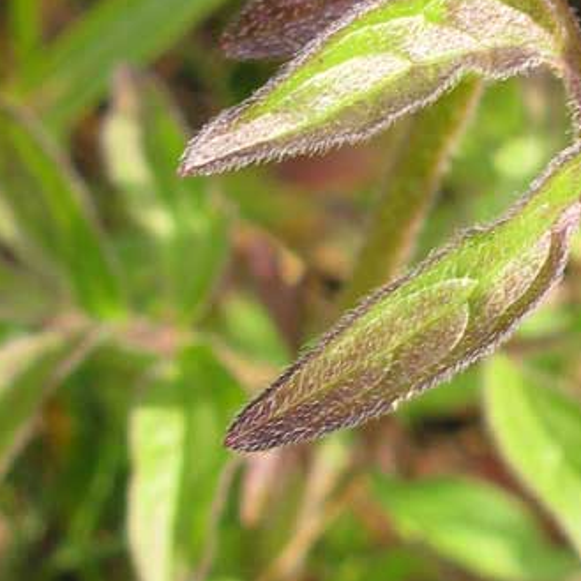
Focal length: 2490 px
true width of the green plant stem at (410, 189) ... 0.4 centimeters
